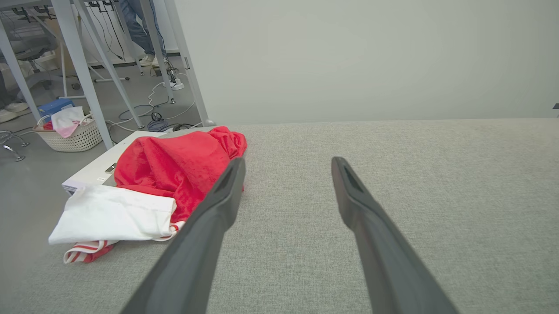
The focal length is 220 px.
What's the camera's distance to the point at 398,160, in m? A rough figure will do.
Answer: 0.33 meters
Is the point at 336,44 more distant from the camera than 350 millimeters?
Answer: yes
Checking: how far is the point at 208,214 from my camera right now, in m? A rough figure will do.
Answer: 0.08 meters
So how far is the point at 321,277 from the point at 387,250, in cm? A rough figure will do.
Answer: 18 centimeters
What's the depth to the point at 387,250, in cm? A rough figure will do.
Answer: 6 centimeters
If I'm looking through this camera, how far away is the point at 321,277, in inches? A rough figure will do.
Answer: 8 inches
